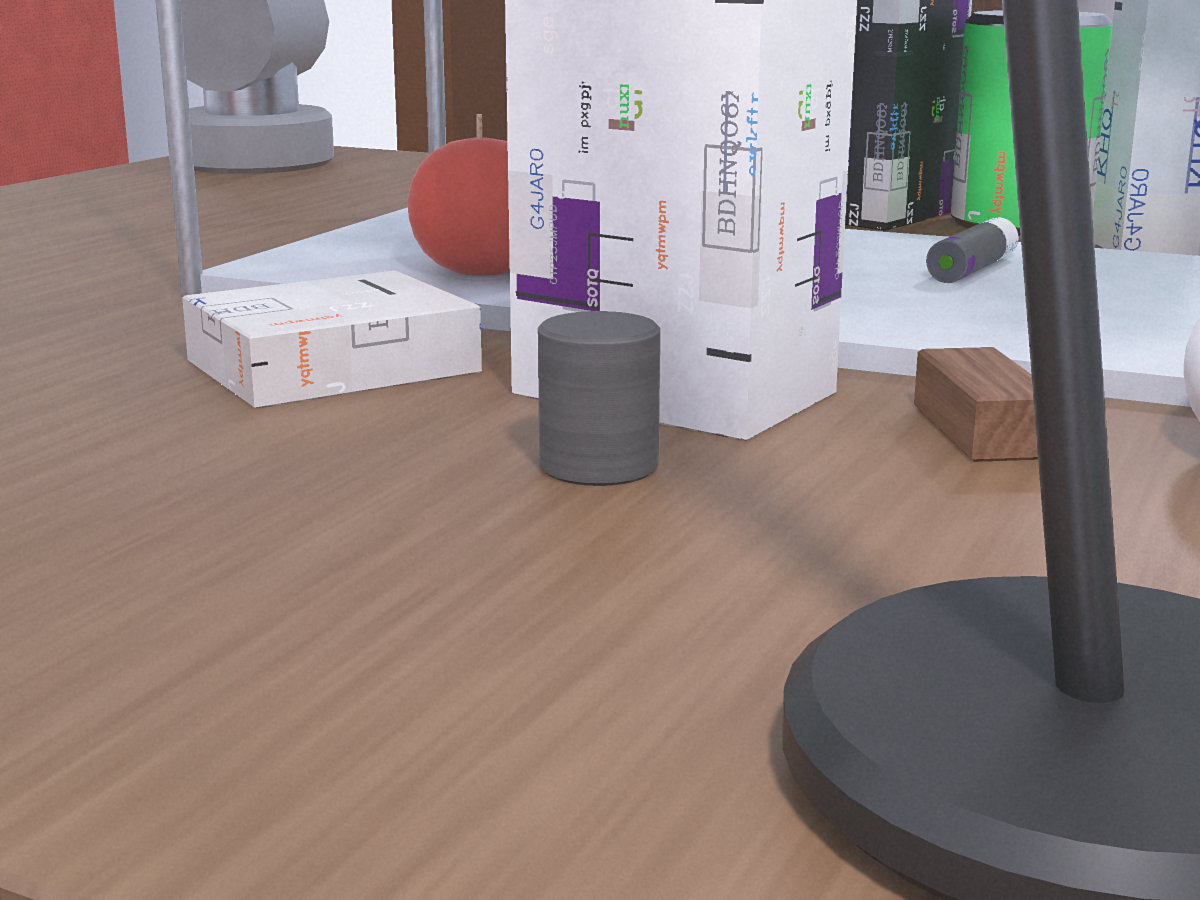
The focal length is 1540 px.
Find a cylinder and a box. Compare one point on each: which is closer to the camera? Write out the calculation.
Cylinder: at (599, 397), depth ≈ 42.8 cm
Box: at (331, 337), depth ≈ 51.4 cm
Depths: 42.8 < 51.4
Answer: cylinder
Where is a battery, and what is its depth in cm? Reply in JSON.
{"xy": [971, 250], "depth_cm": 64.4}
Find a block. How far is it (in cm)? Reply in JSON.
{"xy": [978, 401], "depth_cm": 45.1}
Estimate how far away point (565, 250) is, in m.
0.495
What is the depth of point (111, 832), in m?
0.269
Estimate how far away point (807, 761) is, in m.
0.269
